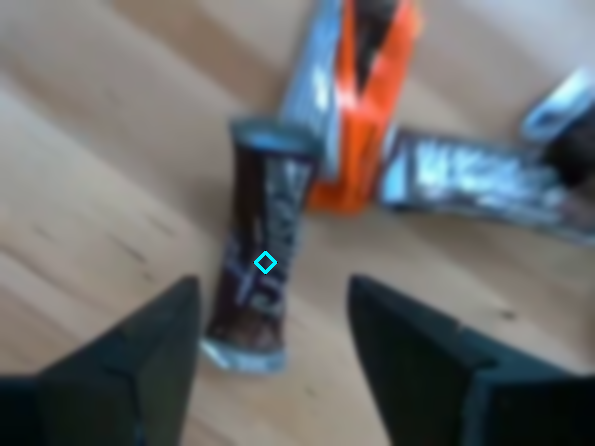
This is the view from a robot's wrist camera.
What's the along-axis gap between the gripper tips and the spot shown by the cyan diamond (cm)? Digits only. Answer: 2.1
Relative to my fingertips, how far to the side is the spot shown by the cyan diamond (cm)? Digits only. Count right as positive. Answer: -0.3
